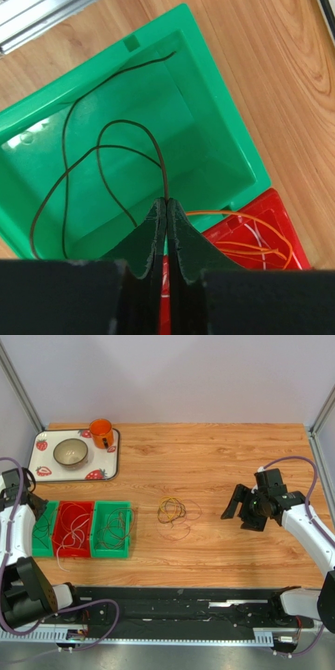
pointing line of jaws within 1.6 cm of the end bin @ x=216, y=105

No.

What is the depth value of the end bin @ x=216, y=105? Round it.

17 cm.

